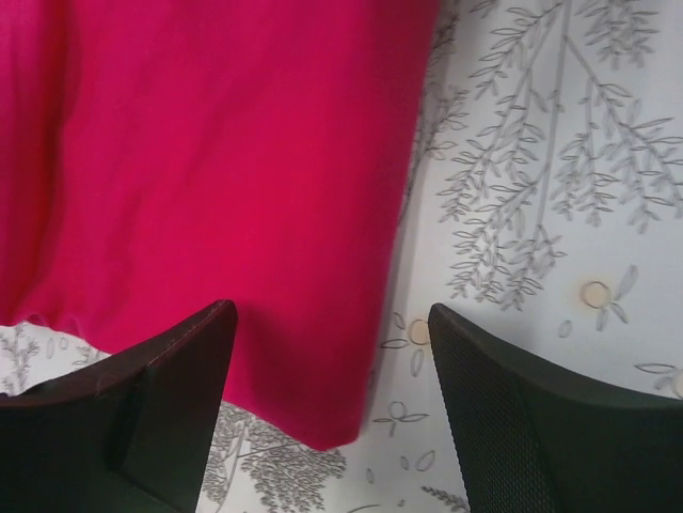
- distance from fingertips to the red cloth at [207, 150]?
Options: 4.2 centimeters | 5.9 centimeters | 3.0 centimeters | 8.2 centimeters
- 8.2 centimeters
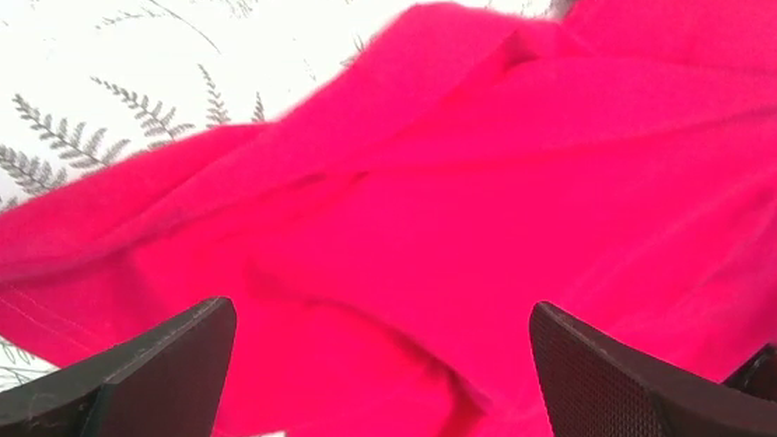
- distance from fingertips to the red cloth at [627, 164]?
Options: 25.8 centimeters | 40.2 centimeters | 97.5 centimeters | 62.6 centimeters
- 25.8 centimeters
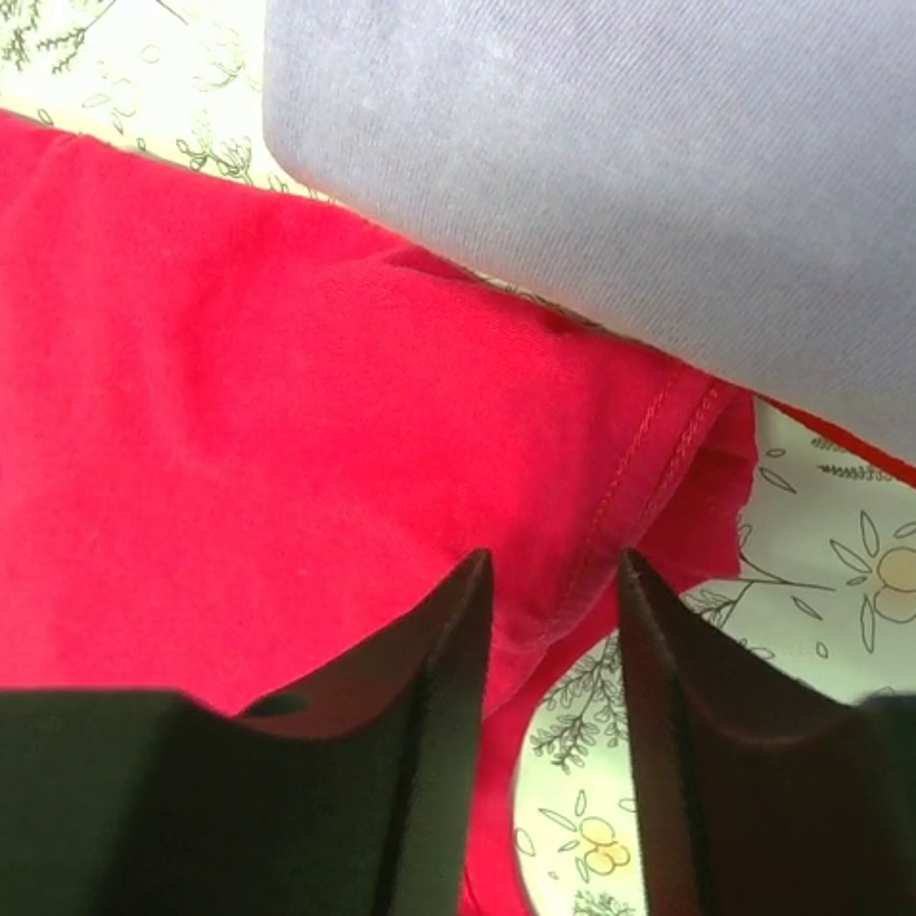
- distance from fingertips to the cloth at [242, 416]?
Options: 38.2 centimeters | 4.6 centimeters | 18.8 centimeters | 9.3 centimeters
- 9.3 centimeters
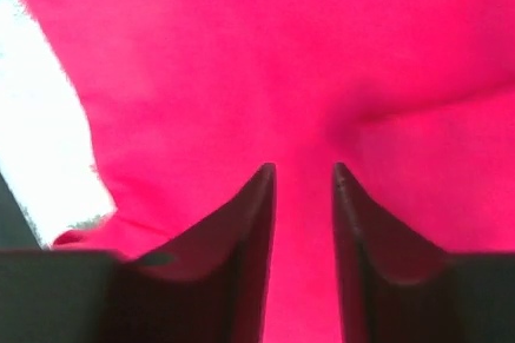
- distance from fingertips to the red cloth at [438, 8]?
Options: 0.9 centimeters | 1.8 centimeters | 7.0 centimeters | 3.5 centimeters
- 7.0 centimeters
